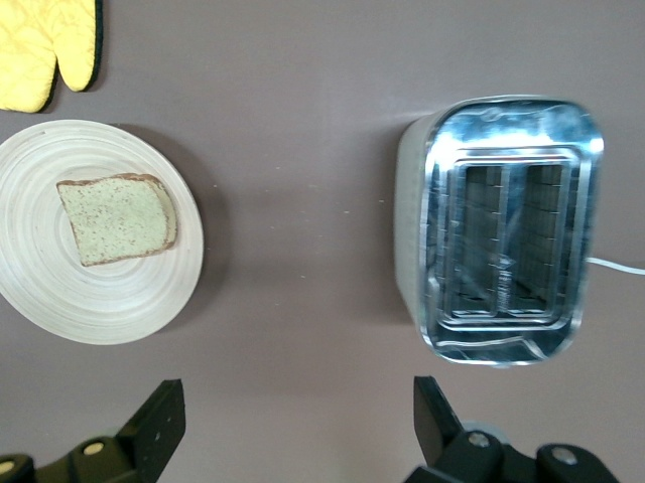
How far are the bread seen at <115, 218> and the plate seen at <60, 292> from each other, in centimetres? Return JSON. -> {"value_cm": 15.2}
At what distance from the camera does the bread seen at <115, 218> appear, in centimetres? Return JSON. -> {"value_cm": 50.9}
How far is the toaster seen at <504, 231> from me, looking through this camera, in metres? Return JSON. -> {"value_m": 0.345}
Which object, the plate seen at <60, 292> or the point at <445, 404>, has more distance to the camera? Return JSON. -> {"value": "plate seen at <60, 292>"}
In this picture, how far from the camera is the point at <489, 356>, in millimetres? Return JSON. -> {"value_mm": 371}
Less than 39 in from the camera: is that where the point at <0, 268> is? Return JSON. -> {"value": true}
